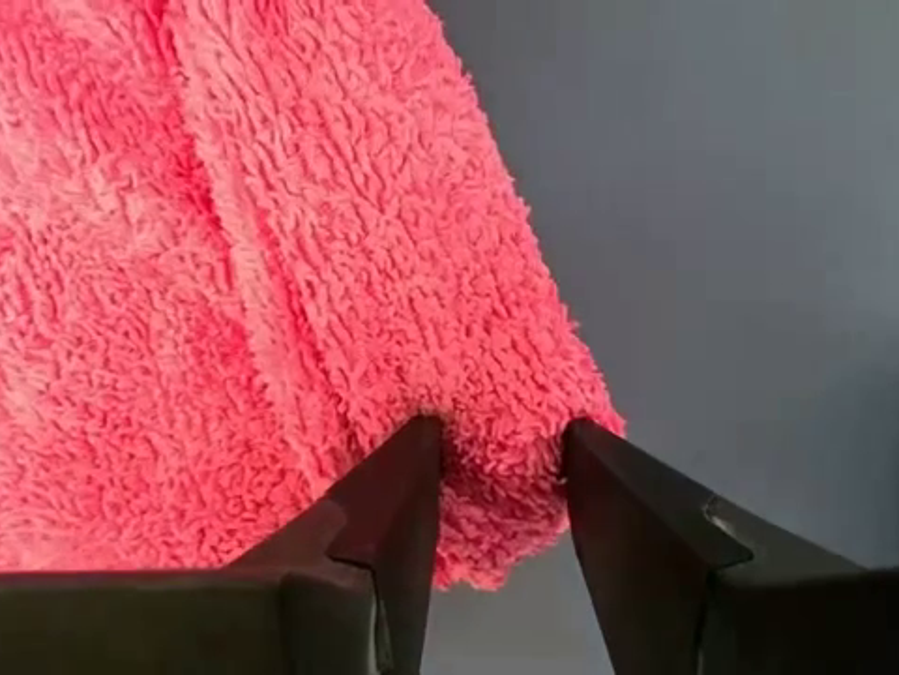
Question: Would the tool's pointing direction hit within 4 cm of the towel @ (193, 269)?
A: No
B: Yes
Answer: A: No

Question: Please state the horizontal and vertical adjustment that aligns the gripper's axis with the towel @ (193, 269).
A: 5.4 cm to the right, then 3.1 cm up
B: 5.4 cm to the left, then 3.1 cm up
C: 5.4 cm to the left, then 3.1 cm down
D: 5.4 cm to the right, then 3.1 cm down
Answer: B: 5.4 cm to the left, then 3.1 cm up

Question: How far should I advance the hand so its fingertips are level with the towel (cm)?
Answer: 0.9 cm

